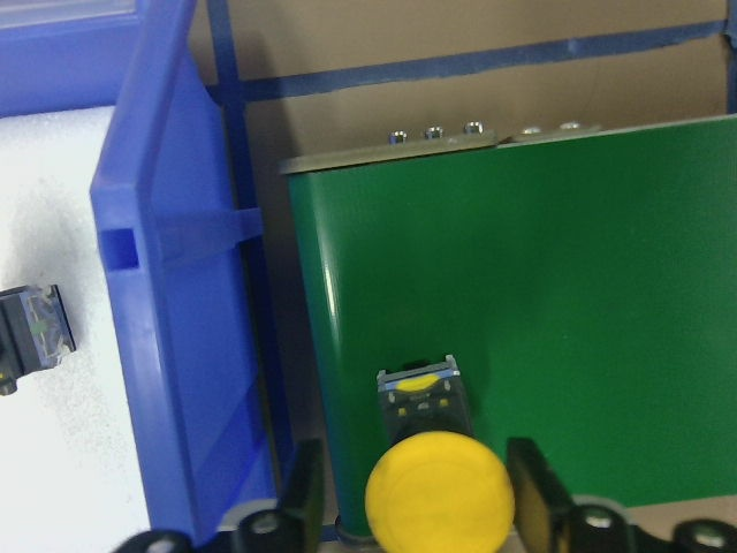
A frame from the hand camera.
Question: Tell me whether the yellow button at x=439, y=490 is left or right of the blue bin at x=173, y=229 in the image.
Answer: Right

Question: Which vertical direction in the frame gets the blue bin at x=173, y=229 over to the yellow button?
Answer: Down

